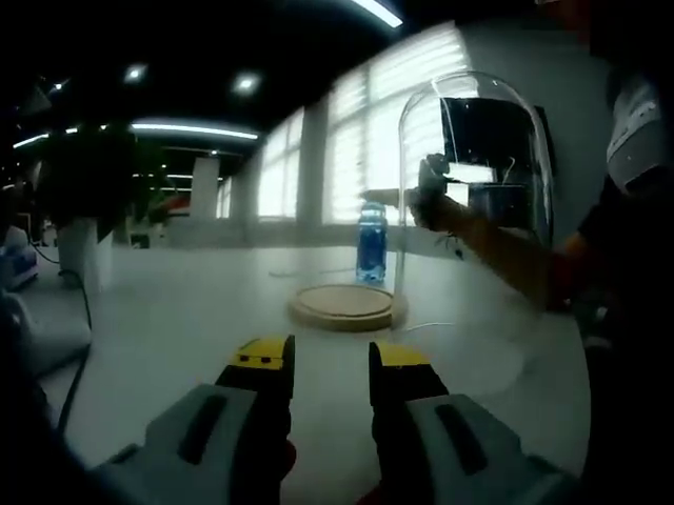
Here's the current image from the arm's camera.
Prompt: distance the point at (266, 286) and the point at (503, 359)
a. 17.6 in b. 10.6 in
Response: a. 17.6 in

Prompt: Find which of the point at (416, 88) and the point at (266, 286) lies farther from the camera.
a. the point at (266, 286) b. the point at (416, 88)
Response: b. the point at (416, 88)

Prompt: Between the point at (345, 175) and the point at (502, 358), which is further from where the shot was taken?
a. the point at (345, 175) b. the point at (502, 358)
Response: a. the point at (345, 175)

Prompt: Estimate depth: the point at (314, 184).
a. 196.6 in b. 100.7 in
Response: b. 100.7 in

